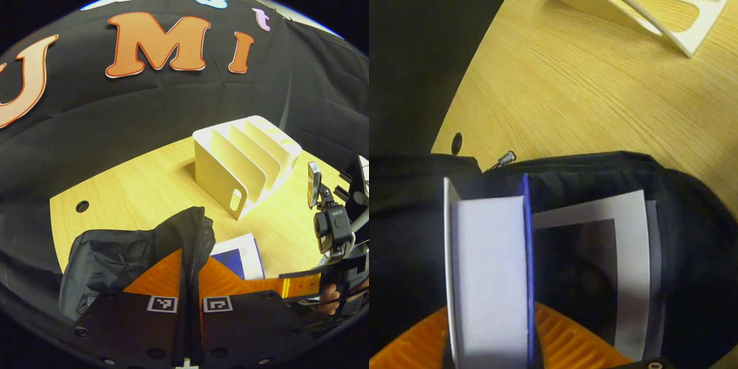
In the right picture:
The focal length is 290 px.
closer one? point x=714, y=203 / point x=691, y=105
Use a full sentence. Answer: In this photo, of point x=714, y=203 and point x=691, y=105, the one closer to the camera is point x=714, y=203.
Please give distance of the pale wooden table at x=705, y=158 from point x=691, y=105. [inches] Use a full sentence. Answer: Point x=691, y=105 lies at a distance from the pale wooden table at x=705, y=158 of about 1.9 inches.
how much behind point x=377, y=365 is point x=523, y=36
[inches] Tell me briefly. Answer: Relative to point x=377, y=365, point x=523, y=36 is further back by 13.2 inches.
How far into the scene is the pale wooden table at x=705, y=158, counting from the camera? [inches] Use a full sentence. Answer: The scene depth at the pale wooden table at x=705, y=158 is 7.6 inches.
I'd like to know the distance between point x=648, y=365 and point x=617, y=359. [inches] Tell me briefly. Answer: As the crow flies, point x=648, y=365 to point x=617, y=359 is 0.7 inches.
